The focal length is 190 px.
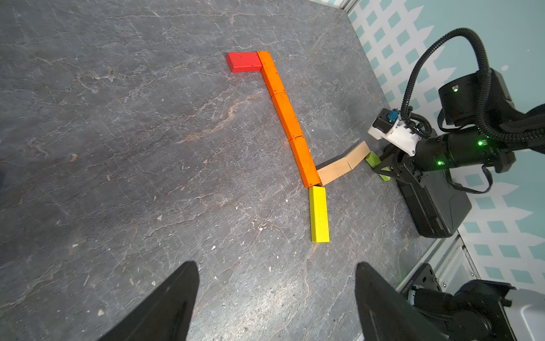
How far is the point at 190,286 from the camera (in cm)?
9.2

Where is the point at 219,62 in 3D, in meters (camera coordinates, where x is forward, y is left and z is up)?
(0.343, 0.099, 0.173)

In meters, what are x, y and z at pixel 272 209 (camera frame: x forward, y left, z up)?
(0.306, 0.003, -0.067)

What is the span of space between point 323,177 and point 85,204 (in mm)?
337

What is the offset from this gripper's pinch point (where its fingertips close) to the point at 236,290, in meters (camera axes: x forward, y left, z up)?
(0.154, 0.051, -0.103)

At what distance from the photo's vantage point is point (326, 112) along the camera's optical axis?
0.442 metres

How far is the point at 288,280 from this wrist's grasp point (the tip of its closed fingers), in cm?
22.0

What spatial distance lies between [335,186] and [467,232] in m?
0.469

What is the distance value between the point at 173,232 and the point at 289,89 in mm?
326

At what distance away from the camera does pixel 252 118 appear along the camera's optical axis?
0.341 meters

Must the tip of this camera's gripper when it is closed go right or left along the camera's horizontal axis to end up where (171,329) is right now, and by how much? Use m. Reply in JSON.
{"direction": "left", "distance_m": 0.042}

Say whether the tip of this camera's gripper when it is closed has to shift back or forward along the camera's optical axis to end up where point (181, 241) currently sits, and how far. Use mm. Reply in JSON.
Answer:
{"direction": "forward", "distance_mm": 142}

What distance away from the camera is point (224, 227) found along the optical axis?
265 millimetres

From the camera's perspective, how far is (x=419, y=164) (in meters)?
0.360

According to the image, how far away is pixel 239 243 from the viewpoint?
0.268 meters

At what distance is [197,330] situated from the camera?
219mm

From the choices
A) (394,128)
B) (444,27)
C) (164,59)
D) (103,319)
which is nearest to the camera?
(103,319)

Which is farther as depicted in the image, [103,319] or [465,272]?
[465,272]

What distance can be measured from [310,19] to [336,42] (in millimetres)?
97

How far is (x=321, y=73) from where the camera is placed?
479mm

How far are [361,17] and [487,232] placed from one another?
714 millimetres

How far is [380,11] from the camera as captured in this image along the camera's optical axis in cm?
60.6

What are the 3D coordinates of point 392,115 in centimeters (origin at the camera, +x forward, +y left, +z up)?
(36.0, -22.3, 8.9)

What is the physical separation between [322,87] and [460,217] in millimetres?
450

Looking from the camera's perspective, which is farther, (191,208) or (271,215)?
(271,215)

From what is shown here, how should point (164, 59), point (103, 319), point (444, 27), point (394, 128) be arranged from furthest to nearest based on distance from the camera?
point (444, 27), point (394, 128), point (164, 59), point (103, 319)

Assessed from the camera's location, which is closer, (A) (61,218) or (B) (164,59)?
(A) (61,218)
